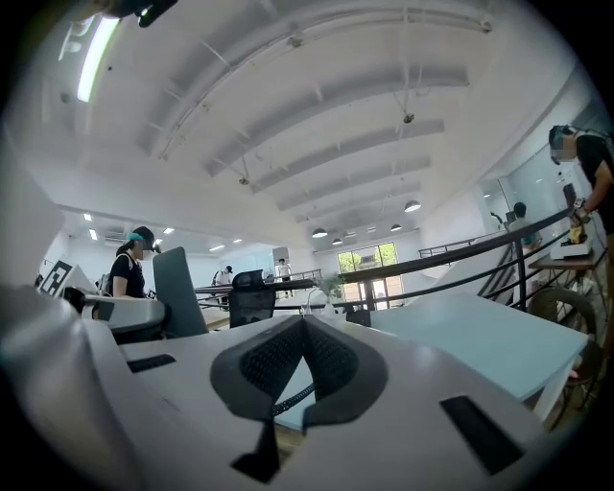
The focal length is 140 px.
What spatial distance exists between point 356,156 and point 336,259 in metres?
5.22

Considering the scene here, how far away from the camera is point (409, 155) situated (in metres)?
3.36

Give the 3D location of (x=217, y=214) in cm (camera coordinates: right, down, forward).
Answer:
(-251.8, -82.4, 369.3)

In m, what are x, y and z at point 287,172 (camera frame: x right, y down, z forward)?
(-0.540, -2.025, 3.856)

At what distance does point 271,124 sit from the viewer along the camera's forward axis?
225.4 centimetres

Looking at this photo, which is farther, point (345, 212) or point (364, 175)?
point (345, 212)

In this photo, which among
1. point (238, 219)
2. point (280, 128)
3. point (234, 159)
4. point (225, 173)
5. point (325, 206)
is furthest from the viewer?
point (325, 206)

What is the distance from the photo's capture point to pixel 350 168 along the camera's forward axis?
3.99m

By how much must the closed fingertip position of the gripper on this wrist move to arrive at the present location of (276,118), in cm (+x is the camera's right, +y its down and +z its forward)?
(-53.7, -235.4, 204.7)

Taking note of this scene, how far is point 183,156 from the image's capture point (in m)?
2.27

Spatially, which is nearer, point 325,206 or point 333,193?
point 333,193

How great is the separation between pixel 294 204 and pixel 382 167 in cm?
332.3

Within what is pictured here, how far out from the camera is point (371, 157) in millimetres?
3543

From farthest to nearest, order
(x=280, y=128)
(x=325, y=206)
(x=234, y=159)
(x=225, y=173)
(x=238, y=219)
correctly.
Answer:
(x=325, y=206)
(x=238, y=219)
(x=225, y=173)
(x=234, y=159)
(x=280, y=128)

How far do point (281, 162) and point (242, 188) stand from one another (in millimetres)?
1488

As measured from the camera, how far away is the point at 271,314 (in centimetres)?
105.4

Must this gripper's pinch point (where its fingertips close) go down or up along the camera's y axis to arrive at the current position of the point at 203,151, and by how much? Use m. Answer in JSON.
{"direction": "up", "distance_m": 1.997}

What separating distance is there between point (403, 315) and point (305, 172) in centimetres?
418.1

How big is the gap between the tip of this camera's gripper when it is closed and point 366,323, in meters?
0.61

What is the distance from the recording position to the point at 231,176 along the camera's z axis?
344.7 cm

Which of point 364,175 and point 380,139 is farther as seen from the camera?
point 364,175

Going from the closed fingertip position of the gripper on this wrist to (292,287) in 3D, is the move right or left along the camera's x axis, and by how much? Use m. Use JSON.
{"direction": "left", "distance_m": 0.117}

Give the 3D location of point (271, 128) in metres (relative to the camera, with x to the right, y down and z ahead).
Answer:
(-0.683, -2.233, 2.331)

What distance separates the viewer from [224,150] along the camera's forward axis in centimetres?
255.8

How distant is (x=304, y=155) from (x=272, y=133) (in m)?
1.20

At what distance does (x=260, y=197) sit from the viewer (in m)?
4.93

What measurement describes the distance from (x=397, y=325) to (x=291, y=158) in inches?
154.09
